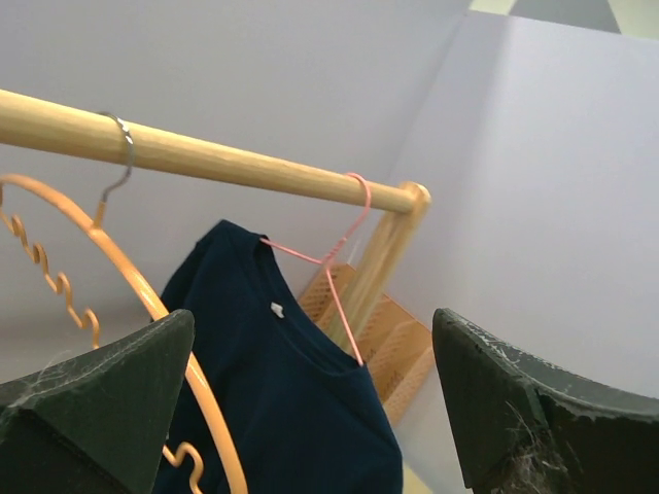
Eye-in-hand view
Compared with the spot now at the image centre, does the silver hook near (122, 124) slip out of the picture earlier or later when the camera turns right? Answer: earlier
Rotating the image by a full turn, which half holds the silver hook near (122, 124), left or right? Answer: left
